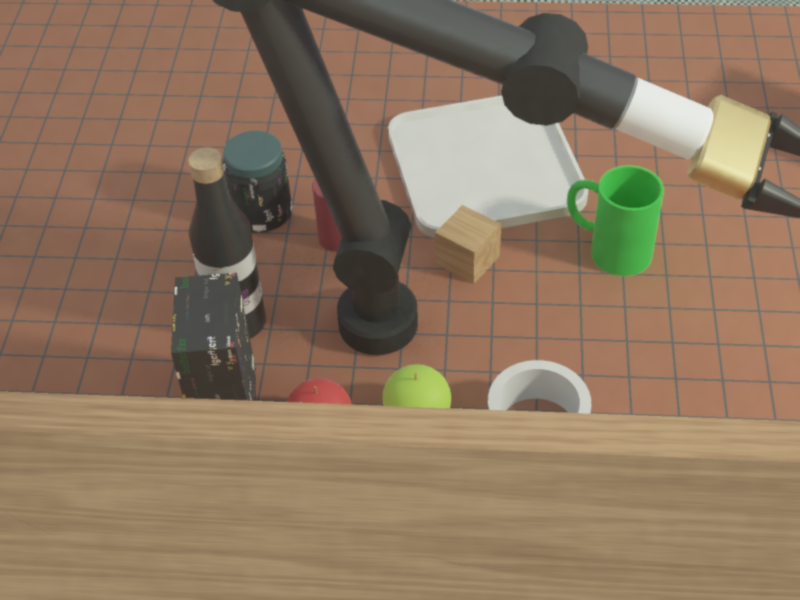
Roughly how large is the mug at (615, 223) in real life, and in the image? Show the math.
Real size ≈ 11.4 cm
Edge pixels: (615, 168), (615, 274)
Size in pixels = 274 - 168 = 106 px
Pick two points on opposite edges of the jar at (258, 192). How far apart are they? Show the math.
Real size ≈ 11.1 cm
Edge pixels: (250, 131), (264, 231)
Size in pixels = √((264 - 250)² + (231 - 131)²) = 101 px
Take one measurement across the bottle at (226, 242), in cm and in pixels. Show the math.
Real size ≈ 5.8 cm
Edge pixels: (192, 249), (252, 238)
Size in pixels = √((252 - 192)² + (249 - 238)²) = 61 px
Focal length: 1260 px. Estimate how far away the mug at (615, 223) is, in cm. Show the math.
Distance = focal length × real size / size in pixels = 1260 × 11.4 / 106 = 135.5 cm
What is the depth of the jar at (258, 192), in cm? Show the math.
Distance = focal length × real size / size in pixels = 1260 × 11.1 / 101 = 138.5 cm
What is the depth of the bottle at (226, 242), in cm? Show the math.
Distance = focal length × real size / size in pixels = 1260 × 5.8 / 61 = 119.8 cm
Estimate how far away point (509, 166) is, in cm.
146.6
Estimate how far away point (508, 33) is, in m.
1.01
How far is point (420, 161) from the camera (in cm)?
147.6
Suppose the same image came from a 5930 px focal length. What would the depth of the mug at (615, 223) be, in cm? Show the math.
Distance = focal length × real size / size in pixels = 5930 × 11.4 / 106 = 637.8 cm
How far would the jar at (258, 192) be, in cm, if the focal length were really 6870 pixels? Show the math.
Distance = focal length × real size / size in pixels = 6870 × 11.1 / 101 = 755.0 cm
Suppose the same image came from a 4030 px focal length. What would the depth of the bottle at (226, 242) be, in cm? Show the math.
Distance = focal length × real size / size in pixels = 4030 × 5.8 / 61 = 383.2 cm
